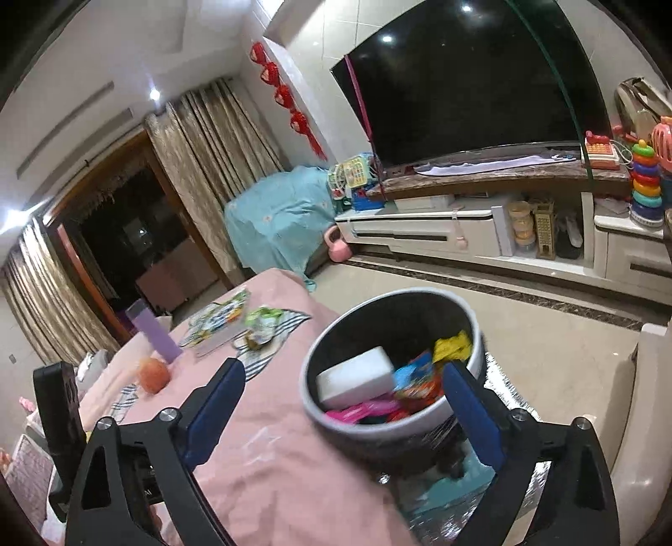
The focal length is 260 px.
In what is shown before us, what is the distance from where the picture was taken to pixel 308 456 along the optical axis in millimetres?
219

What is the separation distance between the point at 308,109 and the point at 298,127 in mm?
175

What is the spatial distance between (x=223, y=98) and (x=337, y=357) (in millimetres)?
2971

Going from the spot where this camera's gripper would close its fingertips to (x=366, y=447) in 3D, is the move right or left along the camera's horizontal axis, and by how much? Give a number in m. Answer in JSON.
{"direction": "right", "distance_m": 0.021}

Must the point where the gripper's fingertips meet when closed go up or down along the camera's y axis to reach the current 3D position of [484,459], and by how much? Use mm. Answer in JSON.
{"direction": "down", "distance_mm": 23}

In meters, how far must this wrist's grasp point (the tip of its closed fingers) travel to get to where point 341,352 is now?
0.22

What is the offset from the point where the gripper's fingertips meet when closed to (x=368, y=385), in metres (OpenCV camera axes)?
(0.027, 0.064, 0.124)

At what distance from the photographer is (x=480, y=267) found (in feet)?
3.43

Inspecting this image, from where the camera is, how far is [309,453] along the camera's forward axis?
0.22 metres

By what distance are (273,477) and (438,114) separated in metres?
1.27

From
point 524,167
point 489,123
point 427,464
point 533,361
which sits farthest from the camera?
point 489,123

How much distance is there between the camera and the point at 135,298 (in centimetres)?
304.6

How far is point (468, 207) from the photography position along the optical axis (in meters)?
0.94

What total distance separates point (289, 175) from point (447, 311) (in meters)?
2.11

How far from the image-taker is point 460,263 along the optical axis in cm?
114.1

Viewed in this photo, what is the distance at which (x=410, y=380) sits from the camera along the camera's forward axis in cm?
26.4

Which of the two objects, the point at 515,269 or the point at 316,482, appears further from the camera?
the point at 515,269

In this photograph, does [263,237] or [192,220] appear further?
[192,220]

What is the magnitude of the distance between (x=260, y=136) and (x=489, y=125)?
7.784ft

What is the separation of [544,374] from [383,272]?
1075 millimetres

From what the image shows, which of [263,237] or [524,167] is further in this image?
[263,237]

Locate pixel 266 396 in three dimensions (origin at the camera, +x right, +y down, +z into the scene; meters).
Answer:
(-0.101, 0.147, 0.320)

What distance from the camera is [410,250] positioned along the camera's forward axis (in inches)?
52.51

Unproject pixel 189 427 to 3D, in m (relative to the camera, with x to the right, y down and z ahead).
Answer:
(-0.048, 0.044, 0.063)

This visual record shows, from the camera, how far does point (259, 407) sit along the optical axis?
1.014 ft

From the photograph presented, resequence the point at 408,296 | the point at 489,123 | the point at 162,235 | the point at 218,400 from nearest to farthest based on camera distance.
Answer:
1. the point at 218,400
2. the point at 408,296
3. the point at 489,123
4. the point at 162,235

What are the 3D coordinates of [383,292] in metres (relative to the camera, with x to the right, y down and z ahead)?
(0.223, 0.022, 1.345)
